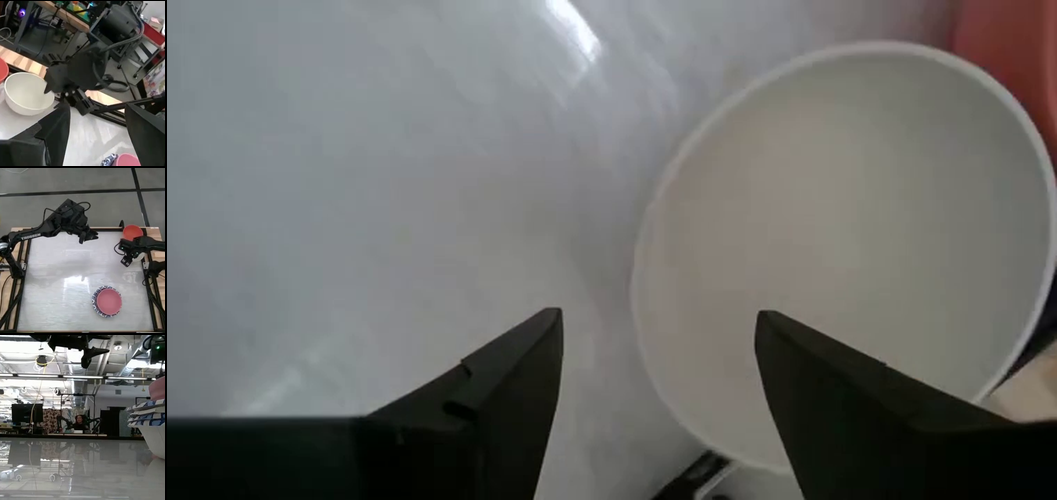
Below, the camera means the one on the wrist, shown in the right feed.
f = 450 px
Straight-line range from the fingertips to the plain cream-white bowl at (x=850, y=238): 5.2 in.
